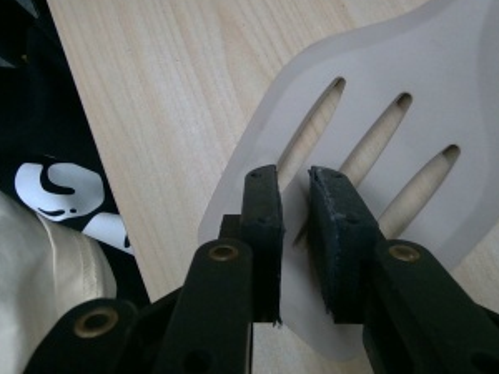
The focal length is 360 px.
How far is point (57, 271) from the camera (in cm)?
16.0
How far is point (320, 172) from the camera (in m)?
0.10
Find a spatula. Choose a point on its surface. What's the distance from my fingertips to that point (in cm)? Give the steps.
Where the fingertips would meet: pixel (290, 195), depth ≈ 11.2 cm
Spatula: pixel (416, 65), depth ≈ 11.1 cm
Ahead = object depth − fingertip depth = 11.1 − 11.2 = -0.1 cm
Right of the fingertips ≈ 3.9 cm
Down from the fingertips ≈ -4.0 cm
Distance = √(ahead² + right² + down²) = √((-0.1)² + 3.9² + (-4.0)²) = 5.6 cm
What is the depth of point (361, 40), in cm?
11.6
